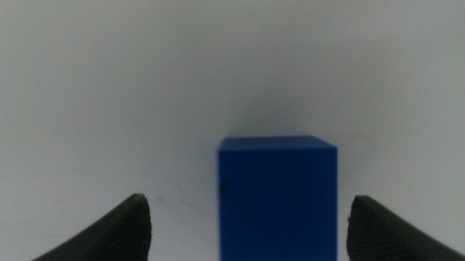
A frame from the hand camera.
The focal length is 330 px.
Aligning the TCP with the blue cube at [277, 196] requires a shift to the right.
The fingertips would draw level with the blue cube at [277, 196] after a forward move of 0.018 metres.
